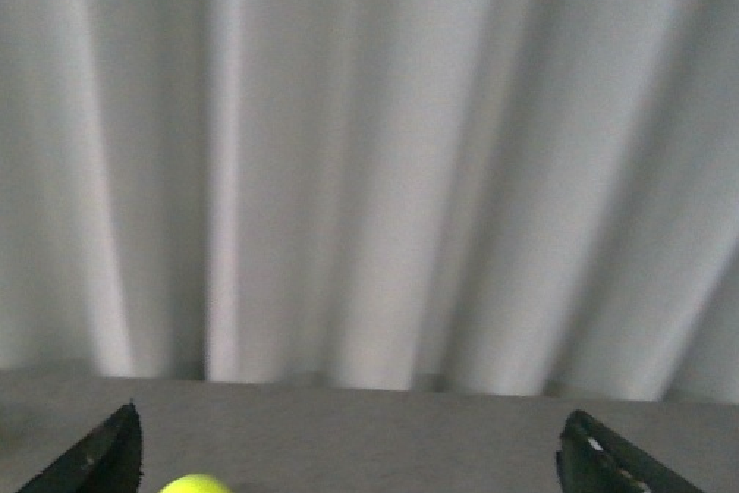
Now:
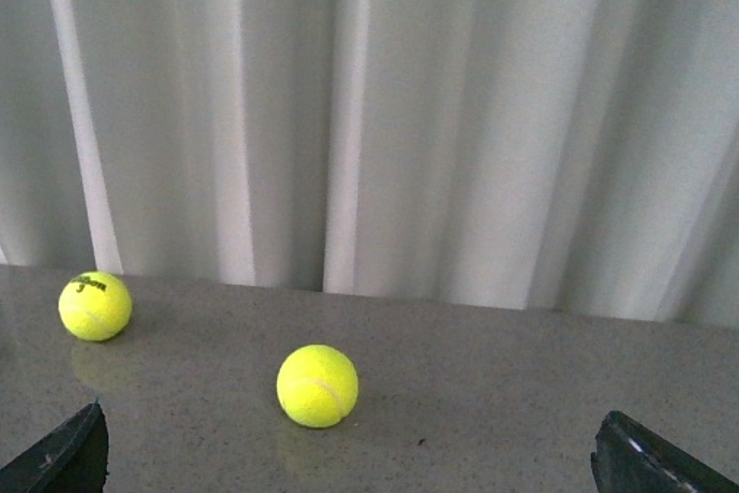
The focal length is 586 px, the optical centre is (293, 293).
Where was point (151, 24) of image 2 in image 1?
[1, 113]
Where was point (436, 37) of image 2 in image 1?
[310, 138]
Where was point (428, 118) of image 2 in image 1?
[306, 213]
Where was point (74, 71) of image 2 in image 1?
out of view
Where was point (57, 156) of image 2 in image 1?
out of view
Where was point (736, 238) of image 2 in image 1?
[597, 318]
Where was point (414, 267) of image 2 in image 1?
[299, 352]
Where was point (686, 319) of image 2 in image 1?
[556, 388]
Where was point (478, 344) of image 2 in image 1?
[362, 437]
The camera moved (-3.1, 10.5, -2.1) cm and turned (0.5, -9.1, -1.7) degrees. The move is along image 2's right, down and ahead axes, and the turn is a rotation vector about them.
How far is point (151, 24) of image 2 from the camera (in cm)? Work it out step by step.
In image 1: (1, 113)
Lens distortion: small
Corrected for the turn = (1, 113) rotated by (-0.5, 9.1, 1.7) degrees = (115, 123)
Shift in y = 123 − 24 = 99 px
Pixels from centre = 123 − 293 = -170 px
Depth = (focal length × move down − pixels from centre × move ahead) / shift = (586 × 10.5 − (-170) × (-2.1)) / 99 = (6153 − 357) / 99 = 5796 / 99 = 58.5 cm
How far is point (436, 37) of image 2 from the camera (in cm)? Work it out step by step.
In image 1: (310, 138)
Lens distortion: small
Corrected for the turn = (310, 138) rotated by (-0.5, 9.1, 1.7) degrees = (409, 143)
Shift in y = 143 − 37 = 106 px
Pixels from centre = 143 − 293 = -150 px
Depth = (focal length × move down − pixels from centre × move ahead) / shift = (586 × 10.5 − (-150) × (-2.1)) / 106 = (6153 − 315) / 106 = 5838 / 106 = 55.1 cm
